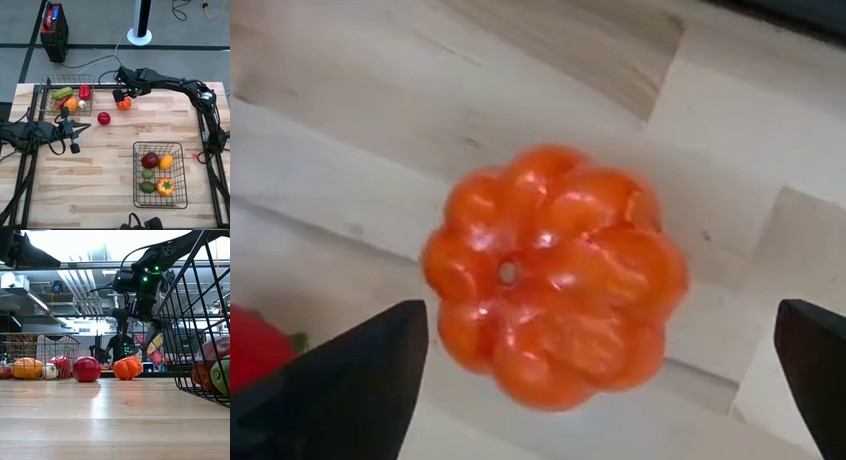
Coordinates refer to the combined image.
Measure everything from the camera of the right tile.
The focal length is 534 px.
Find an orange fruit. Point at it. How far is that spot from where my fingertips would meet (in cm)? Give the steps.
Where the fingertips would meet: pixel (615, 328), depth ~ 10.9 cm
Orange fruit: pixel (555, 274), depth ~ 14.1 cm
Ahead = object depth - fingertip depth = 14.1 - 10.9 = 3.2 cm
Right of the fingertips ~ -1.3 cm
Down from the fingertips ~ -0.8 cm
Total distance = sqrt(ahead**2 + right**2 + down**2) = sqrt(3.2**2 + (-1.3)**2 + (-0.8)**2) = 3.5 cm
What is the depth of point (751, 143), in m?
0.195
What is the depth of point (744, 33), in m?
0.194
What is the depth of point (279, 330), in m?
0.218
